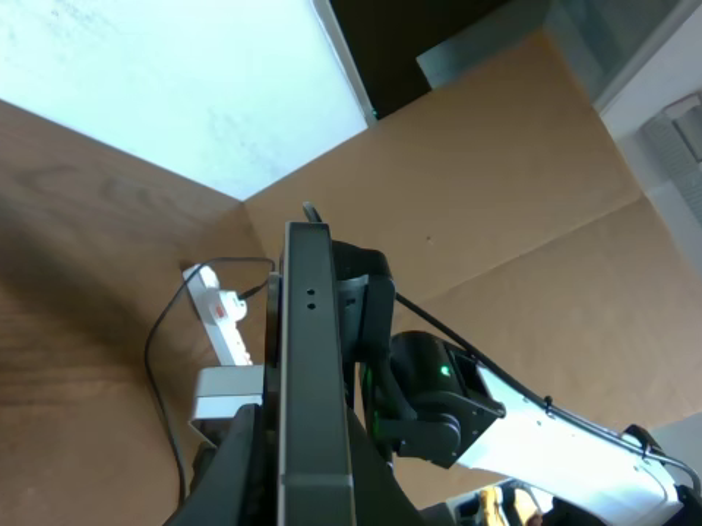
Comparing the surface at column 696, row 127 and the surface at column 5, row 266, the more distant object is the surface at column 696, row 127.
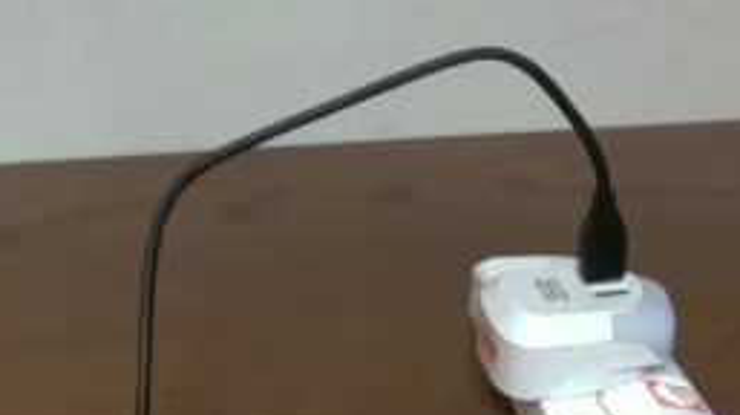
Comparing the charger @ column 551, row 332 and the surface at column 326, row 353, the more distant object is the surface at column 326, row 353.
